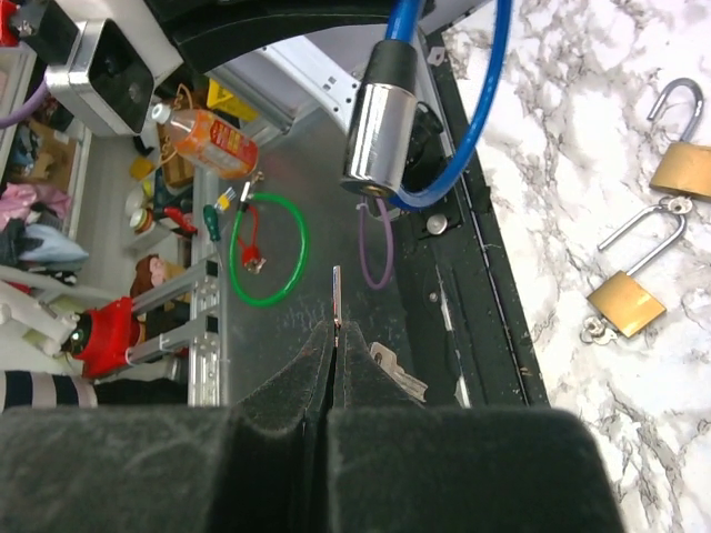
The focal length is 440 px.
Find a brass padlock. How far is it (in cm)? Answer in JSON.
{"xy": [620, 299], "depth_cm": 43.9}
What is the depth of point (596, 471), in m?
0.031
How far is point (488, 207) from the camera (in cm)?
57.2
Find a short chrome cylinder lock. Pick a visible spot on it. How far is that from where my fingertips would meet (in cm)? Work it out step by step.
Where the fingertips would meet: pixel (340, 326), depth ≈ 14.9 cm
Short chrome cylinder lock: pixel (386, 102), depth ≈ 16.5 cm
Forward = object depth − fingertip depth = 16.5 − 14.9 = 1.6 cm
Right of the fingertips ≈ 1.7 cm
Down from the fingertips ≈ -8.3 cm
Straight-line distance = √(forward² + right² + down²) = √(1.6² + 1.7² + (-8.3)²) = 8.6 cm
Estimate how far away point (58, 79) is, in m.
0.189
